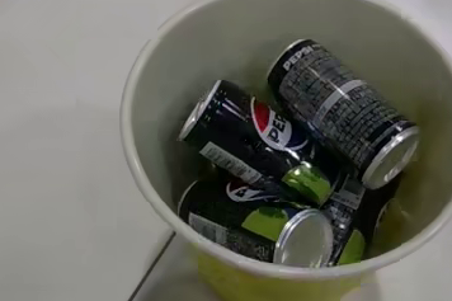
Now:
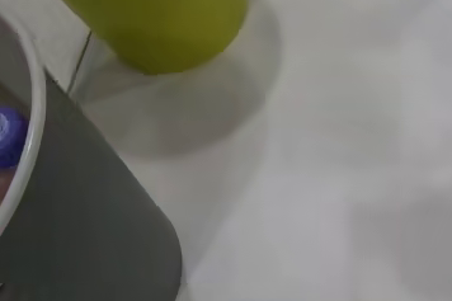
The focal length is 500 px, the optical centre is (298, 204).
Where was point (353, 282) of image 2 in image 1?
out of view
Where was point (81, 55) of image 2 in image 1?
[163, 249]
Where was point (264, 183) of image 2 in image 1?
out of view
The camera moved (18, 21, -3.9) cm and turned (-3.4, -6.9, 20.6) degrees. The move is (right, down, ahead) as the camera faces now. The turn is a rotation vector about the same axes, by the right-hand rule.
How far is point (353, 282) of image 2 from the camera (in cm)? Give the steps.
In image 1: out of view, so can't triangulate
Depth ≈ 39.6 cm
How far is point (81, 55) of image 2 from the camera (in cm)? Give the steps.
In image 1: (163, 249)
Lens distortion: small
With the camera's turn undone = (163, 249) rotated by (3.4, 6.9, -20.6) degrees = (244, 252)
Shift in y = 252 - 55 = 197 px
Pixels from centre = 252 - 204 = 48 px
Depth = (focal length × move down - pixels from centre × move ahead) / shift = (500 × 21 - 48 × (-3.9)) / 197 = (10500 - (-187.2)) / 197 = 10687.2 / 197 = 54.2 cm
